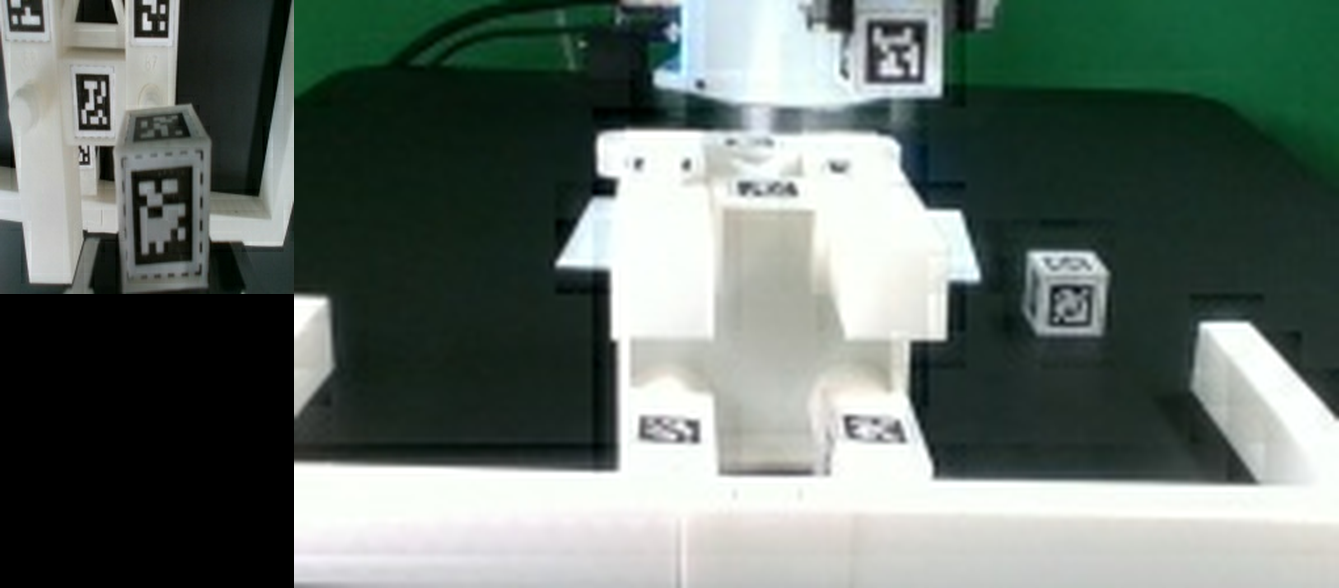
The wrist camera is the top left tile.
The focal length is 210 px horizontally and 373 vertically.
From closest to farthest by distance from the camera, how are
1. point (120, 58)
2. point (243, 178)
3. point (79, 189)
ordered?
point (120, 58), point (79, 189), point (243, 178)

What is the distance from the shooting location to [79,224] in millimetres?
166

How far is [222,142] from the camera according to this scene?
240 millimetres

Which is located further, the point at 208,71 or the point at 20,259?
the point at 20,259

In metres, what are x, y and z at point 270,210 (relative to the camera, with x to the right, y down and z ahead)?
(0.136, 0.041, 0.232)

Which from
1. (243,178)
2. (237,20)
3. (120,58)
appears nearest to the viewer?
(120,58)

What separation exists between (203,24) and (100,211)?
0.505ft

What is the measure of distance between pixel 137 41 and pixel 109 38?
0.020 metres

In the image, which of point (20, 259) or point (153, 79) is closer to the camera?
point (153, 79)

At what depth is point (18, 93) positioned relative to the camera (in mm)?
111

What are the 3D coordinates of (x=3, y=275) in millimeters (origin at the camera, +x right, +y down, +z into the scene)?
(-194, 98, 274)

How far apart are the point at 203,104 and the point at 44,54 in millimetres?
164

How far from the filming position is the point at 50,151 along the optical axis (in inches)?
5.19

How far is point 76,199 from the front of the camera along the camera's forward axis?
0.159 metres

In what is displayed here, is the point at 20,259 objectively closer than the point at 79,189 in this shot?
No

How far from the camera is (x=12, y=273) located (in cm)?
27.4

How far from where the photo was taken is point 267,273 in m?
0.281

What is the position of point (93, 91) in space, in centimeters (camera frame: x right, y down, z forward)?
(-3.3, -1.8, 12.6)

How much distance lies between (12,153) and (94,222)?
10.8 centimetres

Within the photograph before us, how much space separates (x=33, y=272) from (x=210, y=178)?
0.189m

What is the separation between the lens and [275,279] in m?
0.283

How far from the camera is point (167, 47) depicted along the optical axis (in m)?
0.120
